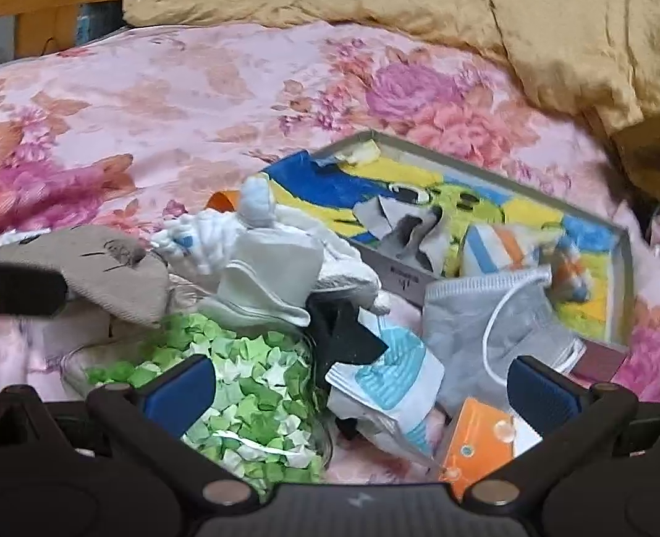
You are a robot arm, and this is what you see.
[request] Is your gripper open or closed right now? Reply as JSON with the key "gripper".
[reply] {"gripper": "open"}
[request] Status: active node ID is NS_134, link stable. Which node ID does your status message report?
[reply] NS_134
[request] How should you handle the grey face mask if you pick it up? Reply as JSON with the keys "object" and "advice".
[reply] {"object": "grey face mask", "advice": "Pinch the fabric gently and lift slowly so the ear loops don't snag on anything."}
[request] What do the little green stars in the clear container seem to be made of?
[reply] Folded paper
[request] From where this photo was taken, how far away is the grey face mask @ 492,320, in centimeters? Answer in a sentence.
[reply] That's 24.3 centimeters.
